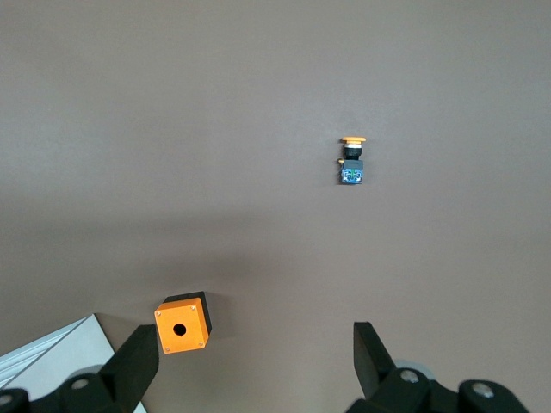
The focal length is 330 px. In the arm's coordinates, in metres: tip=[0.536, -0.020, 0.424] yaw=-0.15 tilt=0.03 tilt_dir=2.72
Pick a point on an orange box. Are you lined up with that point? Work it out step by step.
Orange box: at (182, 323)
Where the gripper would land: (277, 216)
Error right in the picture ≈ -0.156 m
Error up in the picture ≈ -0.169 m
Picture right, in the arm's axes = (cos(yaw), sin(yaw)) = (cos(-0.15), sin(-0.15)) = (0.989, -0.149)
Picture up, in the arm's axes = (-sin(yaw), cos(yaw)) = (0.149, 0.989)
Move = error right × picture right + error up × picture up = -0.156 × (0.989, -0.149) + (-0.169) × (0.149, 0.989) = (-0.179, -0.144) m
Goal = tip + move = (0.536, -0.020) + (-0.179, -0.144) = (0.357, -0.164) m
Distance to move = √((-0.179)² + (-0.144)²) = 0.230 m
Lined up (within 0.02 m)? 0.230 ≥ 0.02, so no
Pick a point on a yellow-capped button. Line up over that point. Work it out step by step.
Yellow-capped button: at (352, 159)
Where the gripper would land: (277, 216)
Error right in the picture ≈ 0.127 m
Error up in the picture ≈ 0.095 m
Picture right, in the arm's axes = (cos(yaw), sin(yaw)) = (cos(-0.15), sin(-0.15)) = (0.989, -0.149)
Picture up, in the arm's axes = (-sin(yaw), cos(yaw)) = (0.149, 0.989)
Move = error right × picture right + error up × picture up = 0.127 × (0.989, -0.149) + 0.095 × (0.149, 0.989) = (0.140, 0.075) m
Goal = tip + move = (0.536, -0.020) + (0.140, 0.075) = (0.676, 0.055) m
Distance to move = √(0.140² + 0.075²) = 0.159 m
Lined up already (within 0.02 m)? 0.159 ≥ 0.02, so no
